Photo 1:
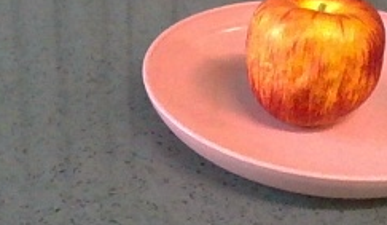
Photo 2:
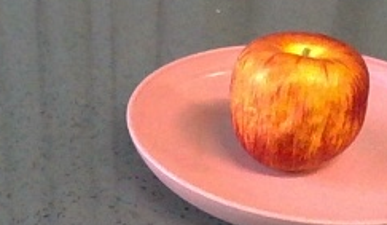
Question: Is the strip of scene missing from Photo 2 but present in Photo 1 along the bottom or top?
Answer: Bottom.

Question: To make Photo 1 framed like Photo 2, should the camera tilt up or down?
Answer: Up.

